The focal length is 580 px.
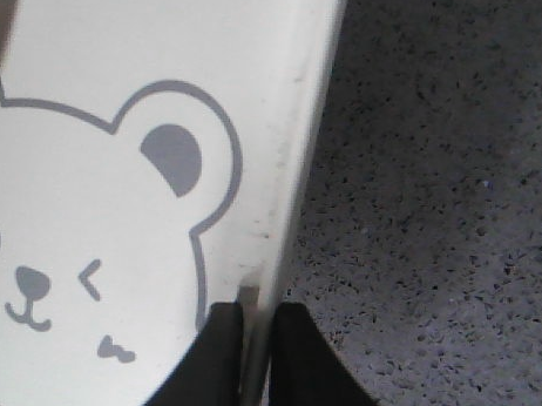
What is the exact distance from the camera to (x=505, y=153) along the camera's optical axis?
7.95 inches

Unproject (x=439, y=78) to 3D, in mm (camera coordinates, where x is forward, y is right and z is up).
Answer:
(213, 61, 46)

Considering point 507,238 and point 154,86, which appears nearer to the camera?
point 154,86

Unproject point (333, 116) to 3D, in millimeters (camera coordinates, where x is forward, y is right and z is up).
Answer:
(225, 24, 34)

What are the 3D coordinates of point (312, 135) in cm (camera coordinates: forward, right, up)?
(12.3, 0.9, 1.4)

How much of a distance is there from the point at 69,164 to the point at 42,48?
0.030m

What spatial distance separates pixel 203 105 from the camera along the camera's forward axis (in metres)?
0.130

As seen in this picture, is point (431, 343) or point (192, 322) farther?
point (431, 343)

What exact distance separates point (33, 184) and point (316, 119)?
0.252 feet

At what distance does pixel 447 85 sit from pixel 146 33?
0.121 meters

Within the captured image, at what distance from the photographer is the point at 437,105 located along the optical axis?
0.694ft

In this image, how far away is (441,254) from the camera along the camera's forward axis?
20.5 cm

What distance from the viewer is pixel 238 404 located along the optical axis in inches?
3.77

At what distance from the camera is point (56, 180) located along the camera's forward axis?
146 millimetres

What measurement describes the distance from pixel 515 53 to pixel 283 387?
0.164m

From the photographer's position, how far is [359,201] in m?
0.217

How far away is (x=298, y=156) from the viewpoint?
0.123m

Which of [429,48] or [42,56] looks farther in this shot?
[429,48]

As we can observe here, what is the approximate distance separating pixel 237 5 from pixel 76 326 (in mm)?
88

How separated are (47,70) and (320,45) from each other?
0.233ft

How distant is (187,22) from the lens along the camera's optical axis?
0.130 meters

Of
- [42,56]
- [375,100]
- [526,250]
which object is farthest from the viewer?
[375,100]

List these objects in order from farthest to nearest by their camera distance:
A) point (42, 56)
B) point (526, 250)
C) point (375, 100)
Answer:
point (375, 100) → point (526, 250) → point (42, 56)
